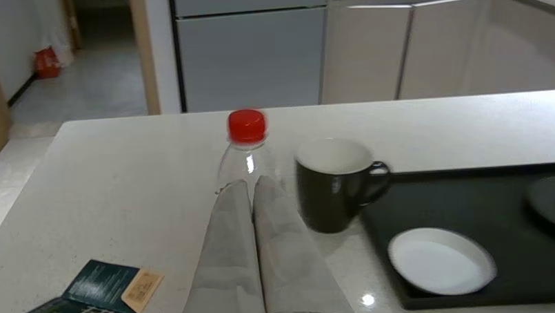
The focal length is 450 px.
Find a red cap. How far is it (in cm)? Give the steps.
Location: (247, 127)
Opposite edges: (228, 126), (265, 126)
Span in the image = 265 - 228 = 37 px
Physical span ~ 3.1 cm
Depth = focal length * physical span / span in the image = 450 * 3.1 / 37 = 37.7 cm
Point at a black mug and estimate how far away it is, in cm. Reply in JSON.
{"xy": [342, 177], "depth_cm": 50.4}
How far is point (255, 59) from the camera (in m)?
2.008
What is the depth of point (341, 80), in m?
2.107
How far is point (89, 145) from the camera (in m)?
0.819
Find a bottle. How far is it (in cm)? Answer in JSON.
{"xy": [247, 160], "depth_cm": 38.2}
